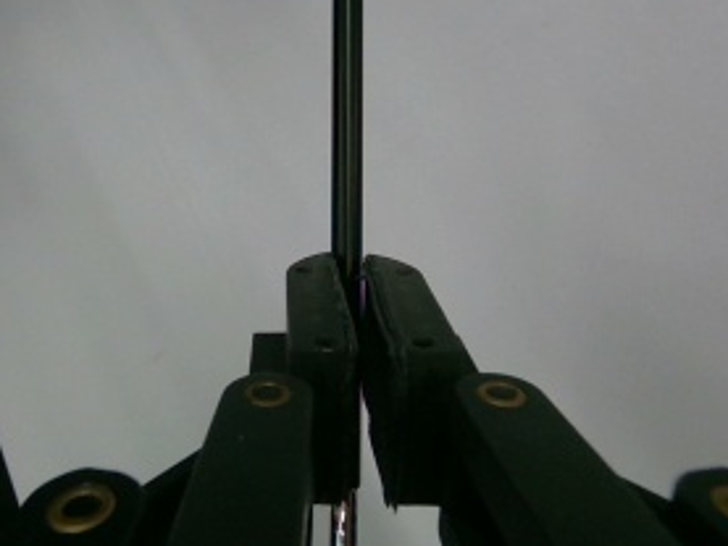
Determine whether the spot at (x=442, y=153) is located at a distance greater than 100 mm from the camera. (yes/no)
yes
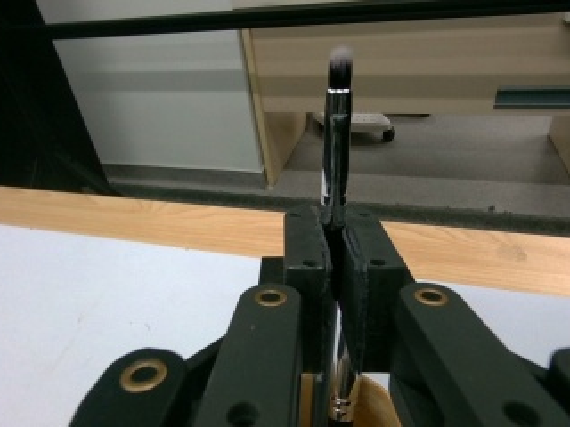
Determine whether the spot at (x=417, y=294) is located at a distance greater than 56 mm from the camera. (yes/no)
yes
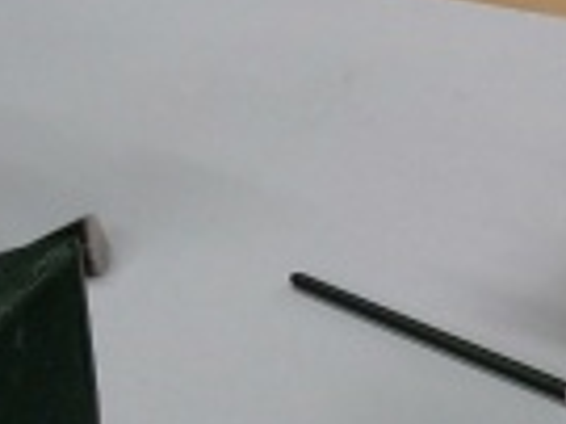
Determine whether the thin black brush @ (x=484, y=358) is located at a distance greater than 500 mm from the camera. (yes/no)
no
